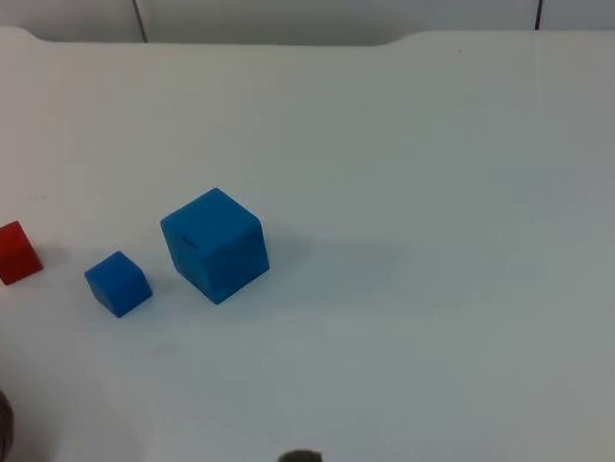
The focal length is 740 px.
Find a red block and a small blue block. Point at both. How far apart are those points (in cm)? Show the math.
Red block: pixel (13, 260), depth ≈ 52.5 cm
Small blue block: pixel (116, 280), depth ≈ 49.5 cm
Gap across the image ≈ 8.3 cm
Depth gap = 52.5 - 49.5 = 3.0 cm
Total distance = sqrt(gap across the image^2 + depth gap^2) = sqrt(8.3^2 + 3.0^2) = 8.8 cm
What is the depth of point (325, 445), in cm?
43.5
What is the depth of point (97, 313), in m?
0.512
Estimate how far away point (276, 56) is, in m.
0.717
